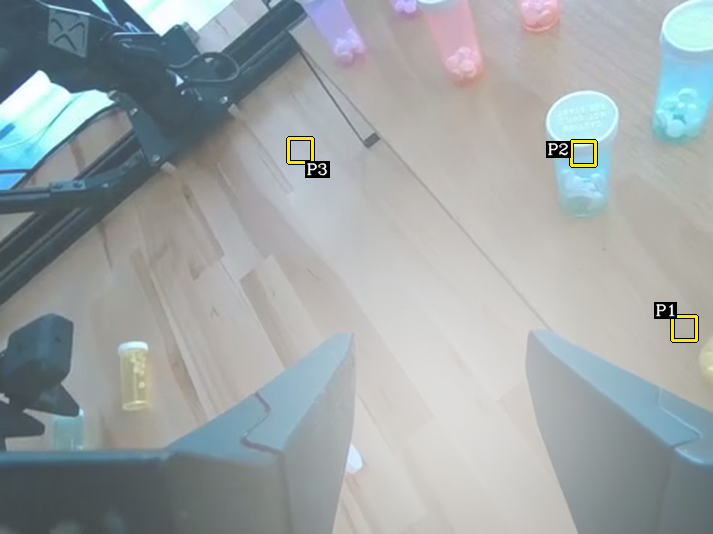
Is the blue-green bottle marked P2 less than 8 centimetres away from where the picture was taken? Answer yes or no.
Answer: No
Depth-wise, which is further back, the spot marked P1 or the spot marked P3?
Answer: The spot marked P3, by depth.
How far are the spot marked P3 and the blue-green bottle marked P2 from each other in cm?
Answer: It's about 39 centimetres.
